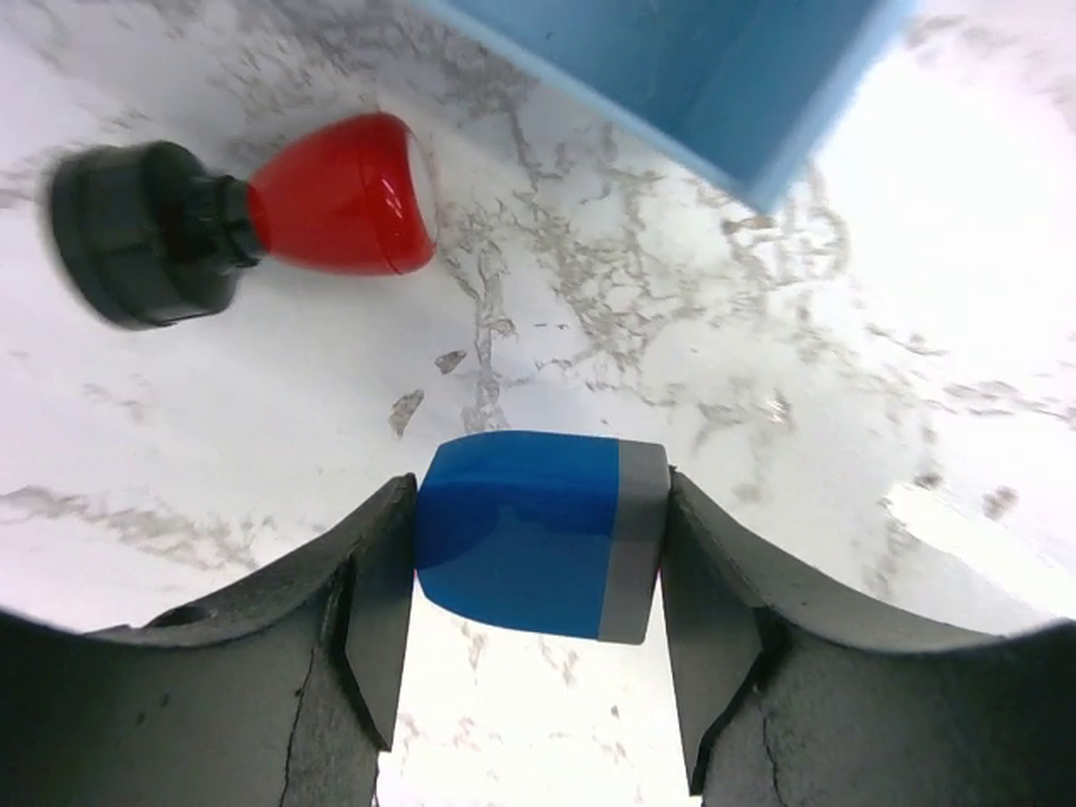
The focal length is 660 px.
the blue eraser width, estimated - 0.048 m
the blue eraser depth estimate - 0.129 m
